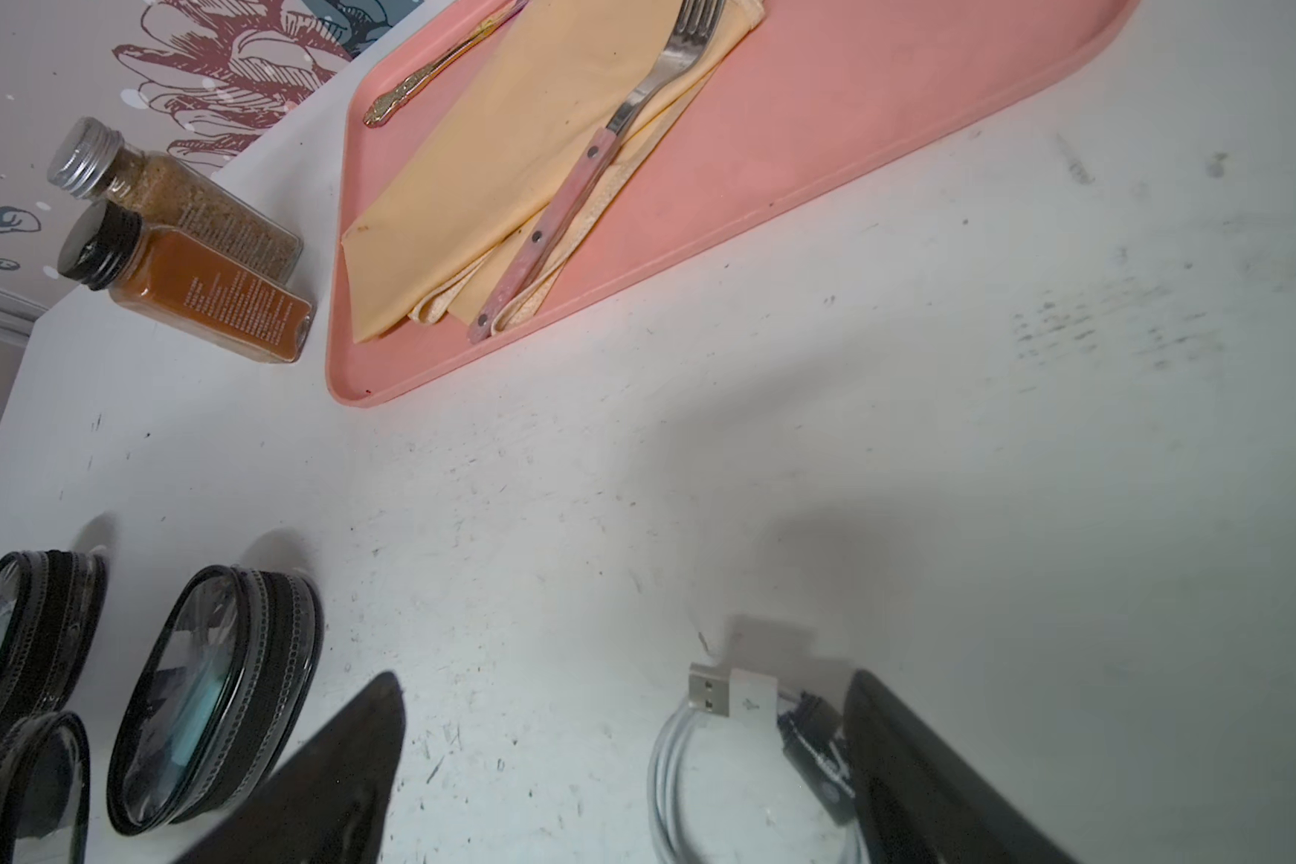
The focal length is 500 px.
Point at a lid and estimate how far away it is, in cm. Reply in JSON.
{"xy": [90, 146], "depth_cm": 27.2}
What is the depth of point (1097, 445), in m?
0.140
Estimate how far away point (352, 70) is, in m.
0.427
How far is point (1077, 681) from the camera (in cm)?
12.8
